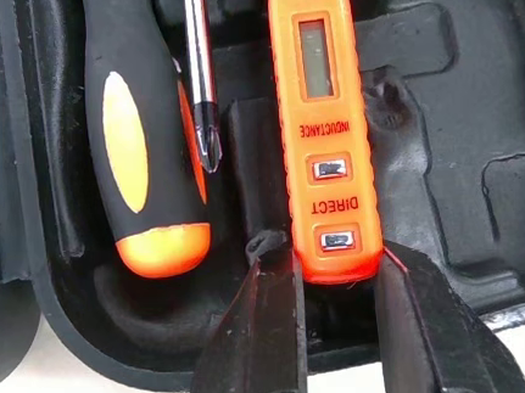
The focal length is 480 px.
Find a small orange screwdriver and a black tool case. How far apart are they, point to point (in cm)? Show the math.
Small orange screwdriver: pixel (139, 112), depth ≈ 10.1 cm
Black tool case: pixel (518, 67), depth ≈ 11.9 cm
Offset across the image ≈ 9.0 cm
Depth offset = 11.9 − 10.1 = 1.8 cm
Total distance = √(offset across the image² + depth offset²) = √(9.0² + 1.8²) = 9.2 cm
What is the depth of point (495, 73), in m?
0.120
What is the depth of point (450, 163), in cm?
11.7
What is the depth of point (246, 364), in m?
0.063
